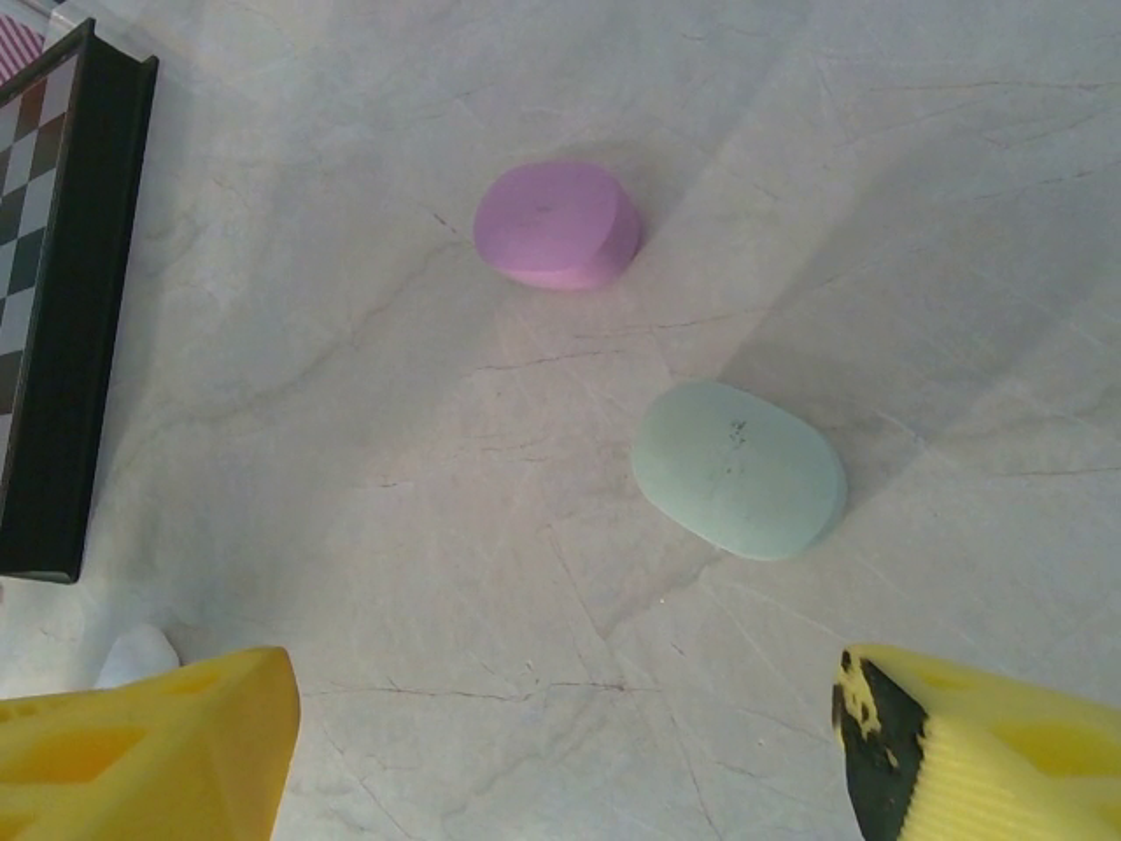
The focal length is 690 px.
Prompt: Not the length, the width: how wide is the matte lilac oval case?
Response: 2.4 in

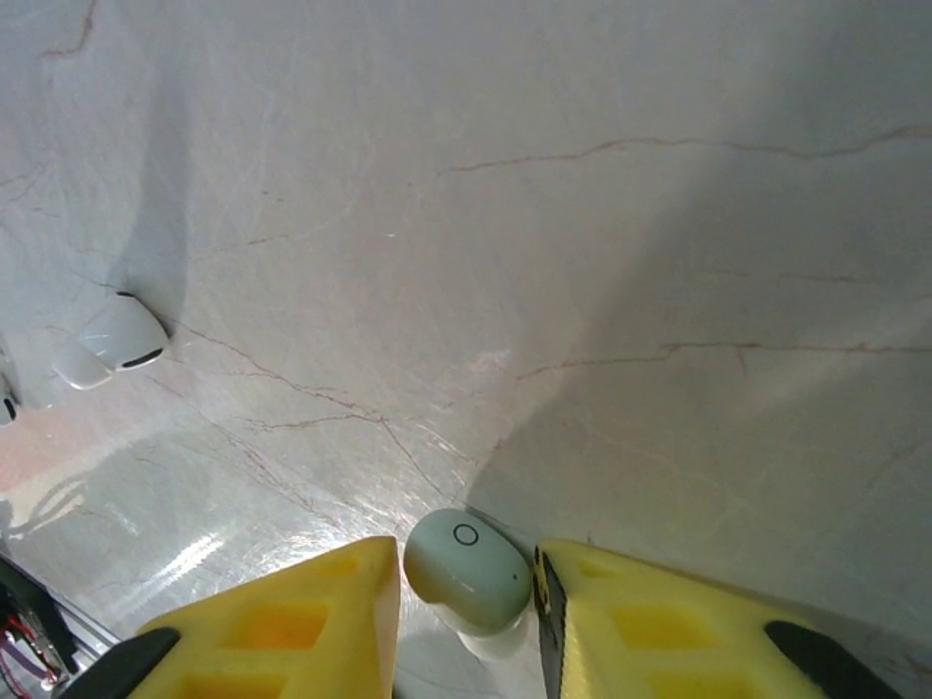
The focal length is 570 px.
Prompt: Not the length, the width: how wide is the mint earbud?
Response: 0.7 in

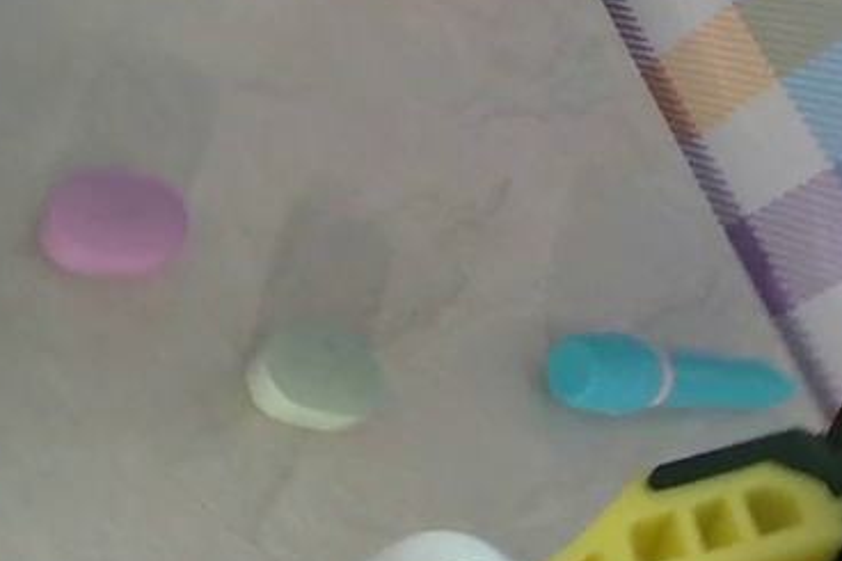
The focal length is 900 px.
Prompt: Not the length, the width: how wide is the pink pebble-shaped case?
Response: 2.3 in

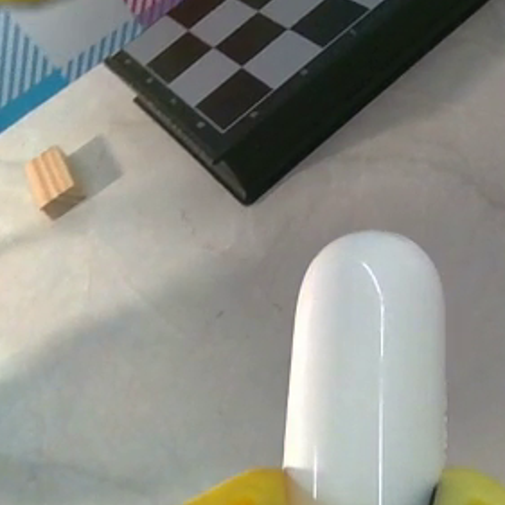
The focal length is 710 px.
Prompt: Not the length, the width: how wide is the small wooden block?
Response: 1.3 in

